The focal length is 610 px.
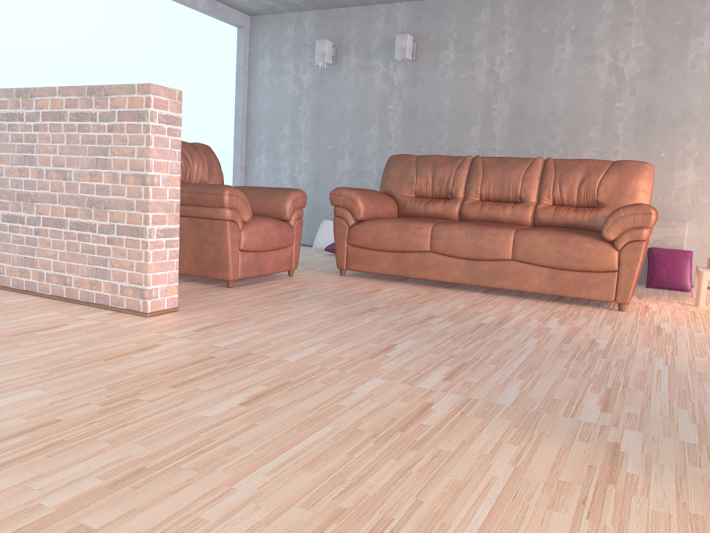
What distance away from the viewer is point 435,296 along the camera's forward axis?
388 centimetres

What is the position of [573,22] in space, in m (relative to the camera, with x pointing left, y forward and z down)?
(-1.89, 5.30, -2.10)

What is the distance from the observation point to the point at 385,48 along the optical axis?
240 inches

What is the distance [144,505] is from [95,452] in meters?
0.29

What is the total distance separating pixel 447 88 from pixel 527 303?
2798 mm

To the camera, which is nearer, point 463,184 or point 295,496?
point 295,496

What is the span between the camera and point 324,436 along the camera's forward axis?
160cm

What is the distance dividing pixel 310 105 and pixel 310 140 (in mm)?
370

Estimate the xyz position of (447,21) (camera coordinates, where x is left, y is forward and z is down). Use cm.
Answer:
(-87, 579, -231)

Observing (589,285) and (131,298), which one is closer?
(131,298)

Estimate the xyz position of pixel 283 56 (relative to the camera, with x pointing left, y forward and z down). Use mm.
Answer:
(774, 6633, -2263)

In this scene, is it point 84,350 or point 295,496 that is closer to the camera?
point 295,496

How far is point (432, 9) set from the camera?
5850 millimetres

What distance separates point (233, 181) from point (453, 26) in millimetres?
2897

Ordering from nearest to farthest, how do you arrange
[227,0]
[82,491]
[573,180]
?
[82,491] → [573,180] → [227,0]

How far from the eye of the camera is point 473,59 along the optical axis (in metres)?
5.71

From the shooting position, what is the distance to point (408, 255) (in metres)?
4.30

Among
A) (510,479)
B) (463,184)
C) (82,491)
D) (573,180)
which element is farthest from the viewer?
(463,184)

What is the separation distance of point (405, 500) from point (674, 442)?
2.86 feet

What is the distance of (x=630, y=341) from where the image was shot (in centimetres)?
291

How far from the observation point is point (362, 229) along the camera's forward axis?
4422mm

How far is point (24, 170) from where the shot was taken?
10.4ft

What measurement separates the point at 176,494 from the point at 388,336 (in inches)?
62.3
